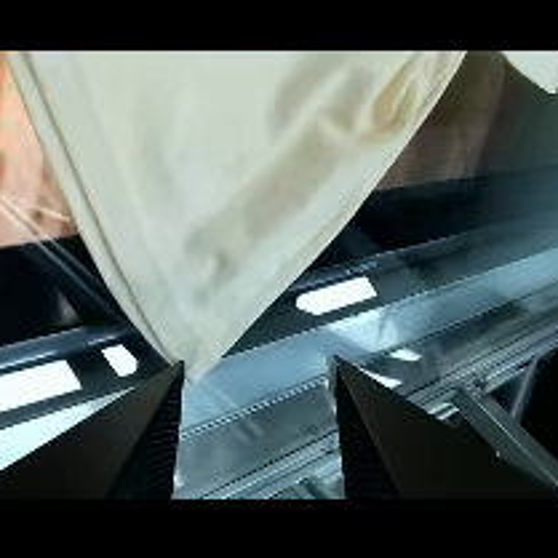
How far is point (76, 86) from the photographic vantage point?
0.212m

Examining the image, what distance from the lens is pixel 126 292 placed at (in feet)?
0.869

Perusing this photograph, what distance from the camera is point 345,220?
332 millimetres

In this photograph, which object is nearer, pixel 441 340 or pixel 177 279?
pixel 177 279

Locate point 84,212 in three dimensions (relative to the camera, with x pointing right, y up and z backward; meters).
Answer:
(-0.072, 0.025, -0.236)

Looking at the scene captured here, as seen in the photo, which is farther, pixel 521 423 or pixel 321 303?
pixel 521 423

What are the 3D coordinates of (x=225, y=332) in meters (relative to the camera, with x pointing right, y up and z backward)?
(-0.026, -0.026, -0.311)

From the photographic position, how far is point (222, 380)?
32.2 centimetres

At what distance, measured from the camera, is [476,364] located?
20.60 inches

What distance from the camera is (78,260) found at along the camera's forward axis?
0.245 metres

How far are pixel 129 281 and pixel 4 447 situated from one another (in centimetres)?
8.4

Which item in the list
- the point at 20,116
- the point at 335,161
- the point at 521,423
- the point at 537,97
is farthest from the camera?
the point at 521,423

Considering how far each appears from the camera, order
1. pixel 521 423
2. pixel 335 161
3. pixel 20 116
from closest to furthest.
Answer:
pixel 20 116
pixel 335 161
pixel 521 423

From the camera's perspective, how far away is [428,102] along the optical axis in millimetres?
338

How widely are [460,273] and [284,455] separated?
0.581 ft

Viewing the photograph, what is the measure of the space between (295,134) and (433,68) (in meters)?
0.094

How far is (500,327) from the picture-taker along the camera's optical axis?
1.742ft

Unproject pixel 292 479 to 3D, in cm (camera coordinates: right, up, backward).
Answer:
(0.8, -12.4, -39.6)

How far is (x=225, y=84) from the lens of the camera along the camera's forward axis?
0.252m

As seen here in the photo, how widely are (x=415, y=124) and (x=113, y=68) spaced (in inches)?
6.84

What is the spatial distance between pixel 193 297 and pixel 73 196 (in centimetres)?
7.9

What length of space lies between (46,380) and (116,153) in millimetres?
97

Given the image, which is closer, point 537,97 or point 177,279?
point 177,279
